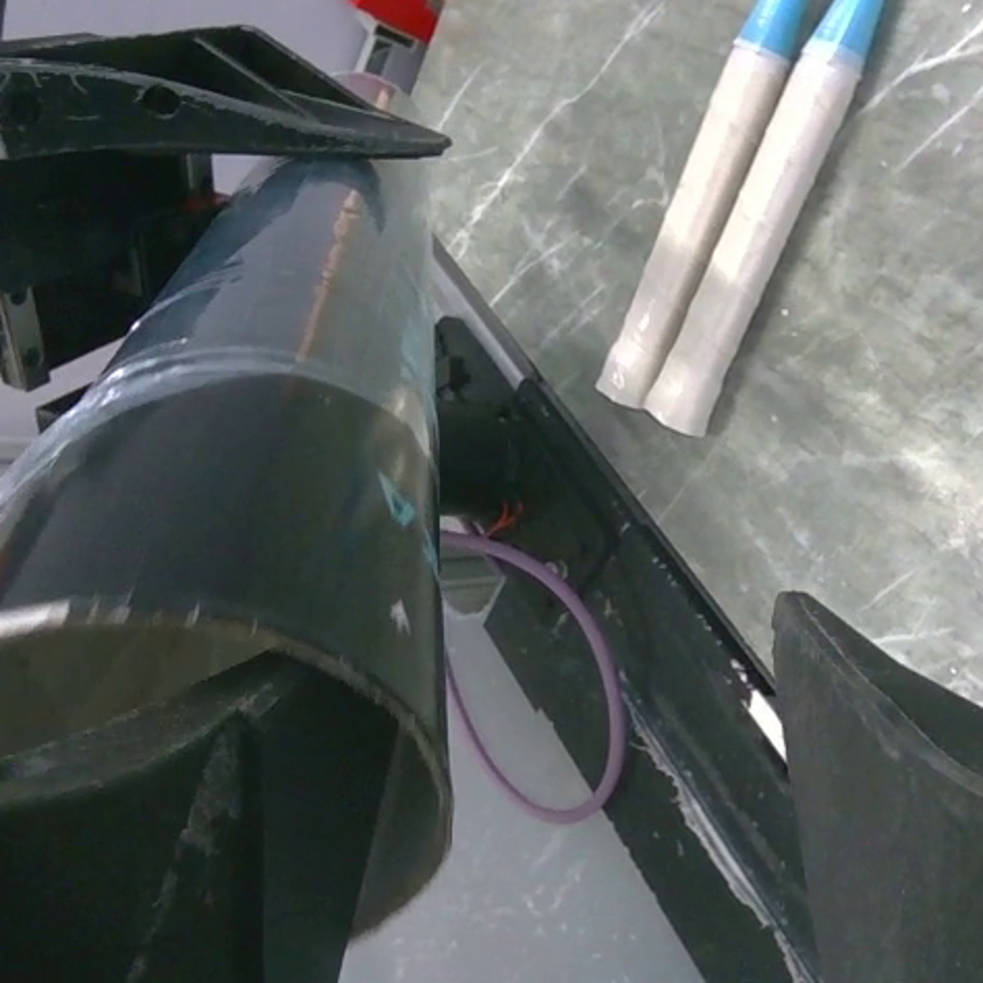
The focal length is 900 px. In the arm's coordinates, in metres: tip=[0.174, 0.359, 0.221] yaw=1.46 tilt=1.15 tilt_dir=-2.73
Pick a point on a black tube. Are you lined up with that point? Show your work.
Black tube: pixel (206, 519)
Where the gripper would land, going straight down: (587, 606)
Gap right in the picture ≈ 0.011 m, ignoring height (the point only appears left of the landing spot because of the viewpoint)
Gap up in the picture ≈ 0.013 m
Picture right, in the arm's axes = (cos(yaw), sin(yaw)) = (cos(1.46), sin(1.46)) = (0.111, 0.994)
Picture up, in the arm's axes = (-sin(yaw), cos(yaw)) = (-0.994, 0.111)
Move = gap right × picture right + gap up × picture up = 0.011 × (0.111, 0.994) + 0.013 × (-0.994, 0.111) = (-0.012, 0.012) m
Goal = tip + move = (0.174, 0.359) + (-0.012, 0.012) = (0.162, 0.371) m
Length of the move = √((-0.012)² + 0.012²) = 0.017 m
Lined up (within 0.02 m)? 0.017 < 0.02, so yes
